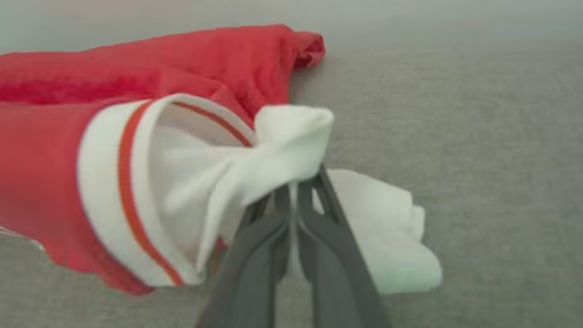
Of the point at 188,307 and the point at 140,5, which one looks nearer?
the point at 188,307

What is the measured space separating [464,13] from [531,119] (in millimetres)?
189

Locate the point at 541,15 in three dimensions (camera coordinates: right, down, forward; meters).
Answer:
(0.215, -0.128, 0.322)

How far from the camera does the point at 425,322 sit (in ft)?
0.438

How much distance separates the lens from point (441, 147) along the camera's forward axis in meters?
0.177

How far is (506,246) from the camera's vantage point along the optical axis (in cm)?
14.4

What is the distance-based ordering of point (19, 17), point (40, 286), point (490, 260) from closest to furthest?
point (490, 260)
point (40, 286)
point (19, 17)

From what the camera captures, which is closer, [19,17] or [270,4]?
[270,4]

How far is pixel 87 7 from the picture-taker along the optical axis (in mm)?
362

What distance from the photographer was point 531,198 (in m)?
0.154

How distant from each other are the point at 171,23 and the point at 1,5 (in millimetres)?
175

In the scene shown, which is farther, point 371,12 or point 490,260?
point 371,12

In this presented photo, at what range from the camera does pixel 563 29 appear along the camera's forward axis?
0.331 metres

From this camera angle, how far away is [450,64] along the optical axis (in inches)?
8.53

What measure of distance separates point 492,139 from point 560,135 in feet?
0.096

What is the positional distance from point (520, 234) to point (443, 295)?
0.039 meters

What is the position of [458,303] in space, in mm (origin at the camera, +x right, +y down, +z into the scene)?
(57, 48, 135)

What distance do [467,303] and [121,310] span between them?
0.424 feet

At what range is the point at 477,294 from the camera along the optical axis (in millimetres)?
136

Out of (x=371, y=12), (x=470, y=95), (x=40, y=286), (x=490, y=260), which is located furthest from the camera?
(x=371, y=12)

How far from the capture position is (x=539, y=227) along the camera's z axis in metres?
0.147

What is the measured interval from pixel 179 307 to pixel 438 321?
95 millimetres

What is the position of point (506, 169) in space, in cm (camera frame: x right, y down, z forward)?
(9.1, 0.2, 16.4)
